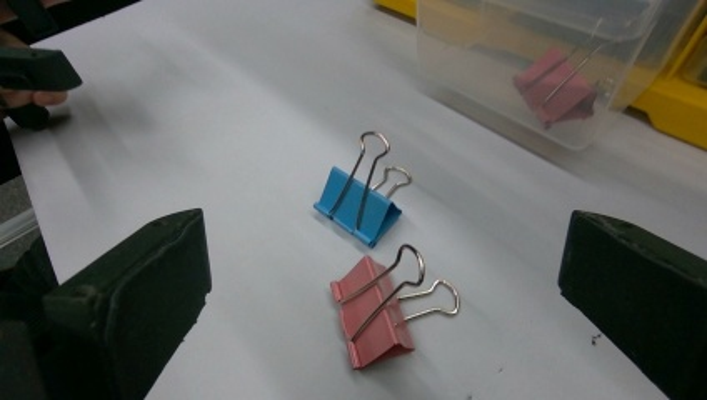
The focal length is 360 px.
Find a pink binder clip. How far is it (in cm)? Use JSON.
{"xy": [374, 322], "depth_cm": 15.1}
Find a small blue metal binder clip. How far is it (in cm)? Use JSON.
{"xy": [352, 204], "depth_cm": 19.2}
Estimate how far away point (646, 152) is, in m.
0.207
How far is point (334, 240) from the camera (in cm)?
19.7
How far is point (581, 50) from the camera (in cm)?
15.0
